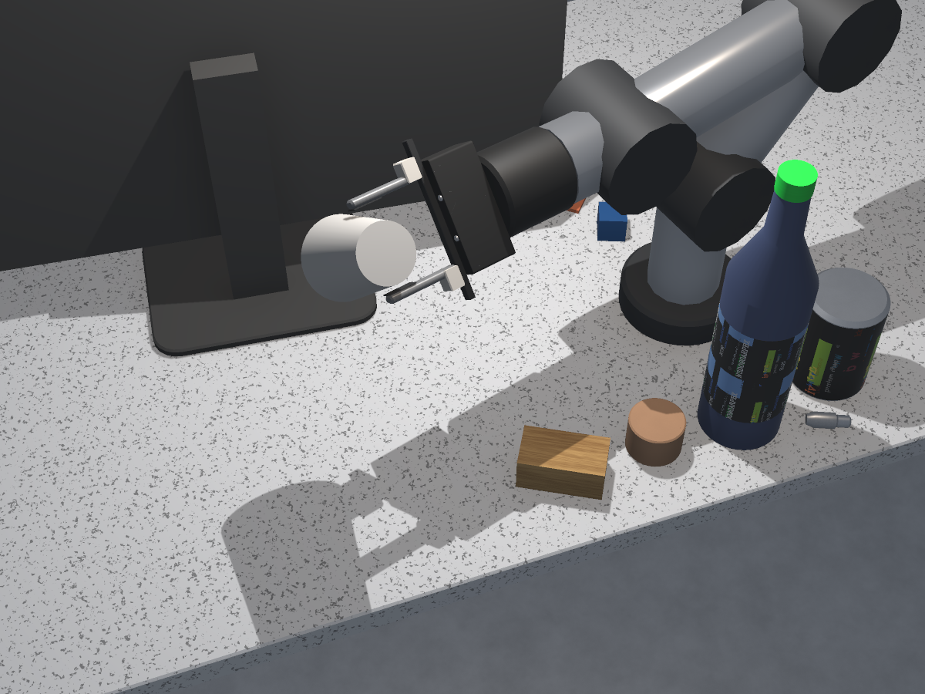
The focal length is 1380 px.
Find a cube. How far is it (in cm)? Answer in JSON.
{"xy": [610, 224], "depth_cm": 140.7}
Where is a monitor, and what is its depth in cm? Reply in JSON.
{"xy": [243, 136], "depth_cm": 121.2}
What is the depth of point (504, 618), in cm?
218.4
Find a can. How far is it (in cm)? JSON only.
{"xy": [842, 334], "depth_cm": 121.3}
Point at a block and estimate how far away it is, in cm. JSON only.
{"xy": [562, 462], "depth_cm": 119.7}
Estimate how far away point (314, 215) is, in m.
1.34
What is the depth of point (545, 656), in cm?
214.0
